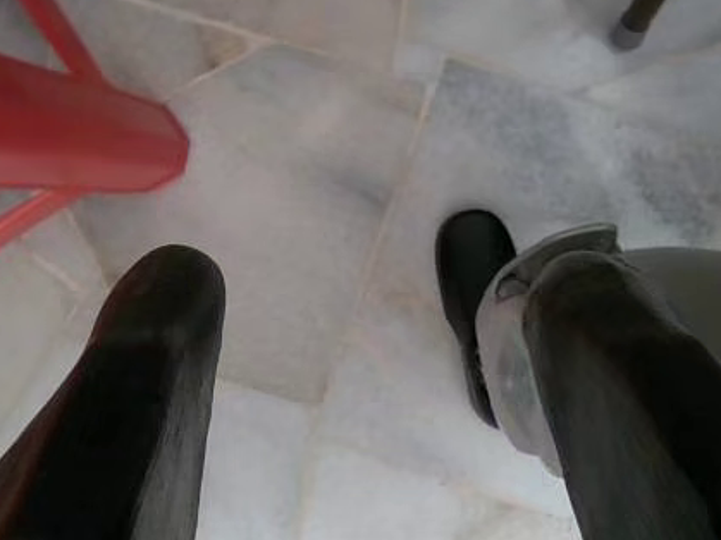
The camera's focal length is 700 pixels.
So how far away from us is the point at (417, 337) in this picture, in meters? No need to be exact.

0.65 m

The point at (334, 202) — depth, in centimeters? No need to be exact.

64 cm

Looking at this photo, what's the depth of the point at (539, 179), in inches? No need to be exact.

25 in

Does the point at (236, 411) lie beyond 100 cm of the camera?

no

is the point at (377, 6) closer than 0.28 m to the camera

no

